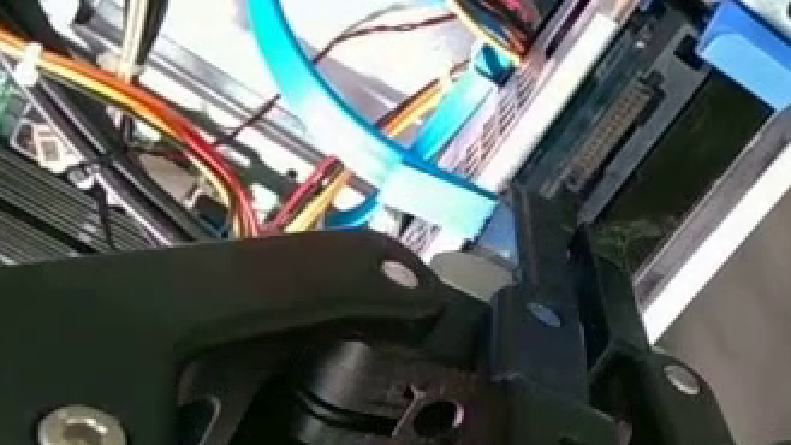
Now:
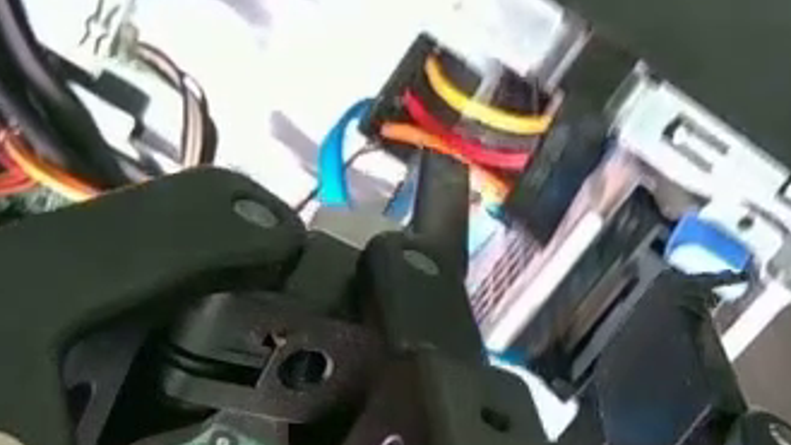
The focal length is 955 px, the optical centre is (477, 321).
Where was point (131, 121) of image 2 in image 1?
[76, 3]
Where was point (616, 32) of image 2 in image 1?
out of view
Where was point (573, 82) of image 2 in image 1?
out of view
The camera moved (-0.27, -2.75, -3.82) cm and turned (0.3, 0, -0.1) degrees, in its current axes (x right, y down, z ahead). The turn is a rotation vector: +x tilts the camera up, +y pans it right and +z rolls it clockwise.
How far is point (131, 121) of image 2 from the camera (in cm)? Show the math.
Match in image 1: (76, 3)
Lens distortion: small
Corrected for the turn = (76, 3) rotated by (-0.3, 0, 0.1) degrees = (77, 8)
Shift in y = 8 - 121 = -113 px
Pixels from centre = 8 - 321 = -313 px
Depth = (focal length × move down - pixels from centre × move ahead) / shift = (955 × (-2.75) - (-313) × (-3.82)) / (-113) = (-2626.25 - 1195.66) / (-113) = -3821.91 / (-113) = 33.8 cm
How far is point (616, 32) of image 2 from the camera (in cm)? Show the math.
Match in image 1: out of view, so can't triangulate
Depth by eye ≈ 15.1 cm
